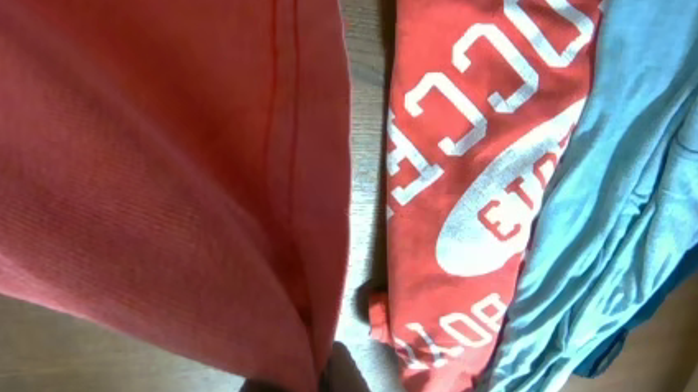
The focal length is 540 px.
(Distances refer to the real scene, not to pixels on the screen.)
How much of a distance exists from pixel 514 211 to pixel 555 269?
2.44 inches

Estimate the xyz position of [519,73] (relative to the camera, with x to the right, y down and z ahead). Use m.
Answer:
(0.090, -0.065, 0.289)

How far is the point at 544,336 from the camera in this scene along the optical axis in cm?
37.3

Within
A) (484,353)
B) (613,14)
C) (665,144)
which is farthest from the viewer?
(484,353)

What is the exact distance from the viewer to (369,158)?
1.058 ft

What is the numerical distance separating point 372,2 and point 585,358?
33.2 centimetres

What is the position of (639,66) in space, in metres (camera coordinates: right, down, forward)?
(0.152, -0.068, 0.291)

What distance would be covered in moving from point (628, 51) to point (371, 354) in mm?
257

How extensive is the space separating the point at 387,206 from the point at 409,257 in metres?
0.03

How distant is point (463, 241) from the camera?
0.32 m

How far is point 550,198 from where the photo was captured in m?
0.32

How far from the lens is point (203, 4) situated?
179 mm

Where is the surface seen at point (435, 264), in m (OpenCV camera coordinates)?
(0.052, 0.041, 0.333)

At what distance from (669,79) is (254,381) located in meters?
0.30

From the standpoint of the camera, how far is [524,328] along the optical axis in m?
0.36

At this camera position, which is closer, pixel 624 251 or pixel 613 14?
pixel 613 14

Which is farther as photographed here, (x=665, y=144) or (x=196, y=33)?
(x=665, y=144)

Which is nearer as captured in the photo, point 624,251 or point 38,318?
point 38,318

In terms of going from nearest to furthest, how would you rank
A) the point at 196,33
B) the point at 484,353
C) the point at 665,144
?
the point at 196,33 → the point at 665,144 → the point at 484,353

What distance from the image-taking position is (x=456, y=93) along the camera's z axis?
11.67 inches

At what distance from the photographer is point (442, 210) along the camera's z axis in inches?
12.64

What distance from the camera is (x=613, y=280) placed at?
15.03 inches

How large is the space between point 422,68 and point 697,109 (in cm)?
14.8
